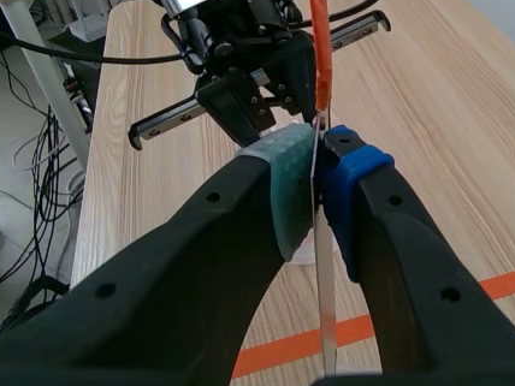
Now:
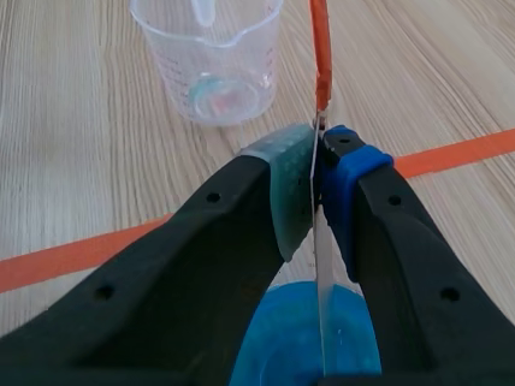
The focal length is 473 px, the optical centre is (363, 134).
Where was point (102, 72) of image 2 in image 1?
hidden
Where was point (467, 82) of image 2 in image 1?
[501, 217]
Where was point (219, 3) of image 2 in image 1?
hidden
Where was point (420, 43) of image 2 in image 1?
[461, 179]
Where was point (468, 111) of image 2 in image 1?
[501, 246]
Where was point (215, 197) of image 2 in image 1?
on the gripper
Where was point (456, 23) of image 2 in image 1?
[492, 157]
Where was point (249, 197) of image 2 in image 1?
on the gripper
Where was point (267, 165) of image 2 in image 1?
on the gripper
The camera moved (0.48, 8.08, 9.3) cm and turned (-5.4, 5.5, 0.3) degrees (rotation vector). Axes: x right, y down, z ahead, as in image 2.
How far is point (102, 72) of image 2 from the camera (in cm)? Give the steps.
Match in image 1: hidden, so can't triangulate
Depth by eye ≈ 36.7 cm
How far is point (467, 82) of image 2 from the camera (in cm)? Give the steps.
Match in image 1: (501, 217)
Lens distortion: small
Corrected for the turn = (501, 217) rotated by (5.4, -5.5, -0.3) degrees = (452, 170)
Shift in y = 170 − 82 = 88 px
Pixels from centre = 170 − 134 = 36 px
Depth = (focal length × move down − pixels from centre × move ahead) / shift = (473 × 8.08 − 36 × 9.3) / 88 = (3821.84 − 334.8) / 88 = 3487.04 / 88 = 39.6 cm
